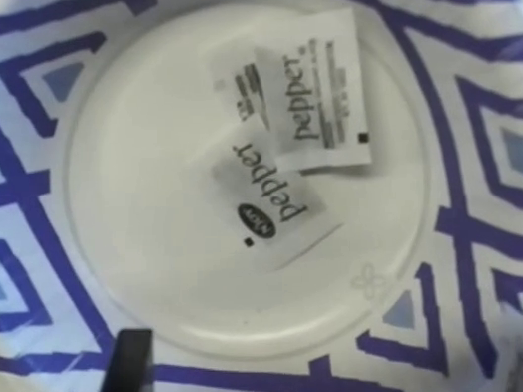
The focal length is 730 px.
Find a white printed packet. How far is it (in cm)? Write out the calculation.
Position in the image: (304, 47)
Edge pixels: (301, 17), (326, 166)
Size in the image = √((326 − 301)² + (166 − 17)²) = 151 px
Actual size ≈ 3.6 cm
Depth = focal length × actual size ÷ size in the image = 730 × 3.6 ÷ 151 = 17.4 cm
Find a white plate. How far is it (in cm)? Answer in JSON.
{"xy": [326, 356], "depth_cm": 20.4}
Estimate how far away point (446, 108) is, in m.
0.17
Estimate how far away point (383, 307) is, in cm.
20.0
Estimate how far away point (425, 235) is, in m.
0.19
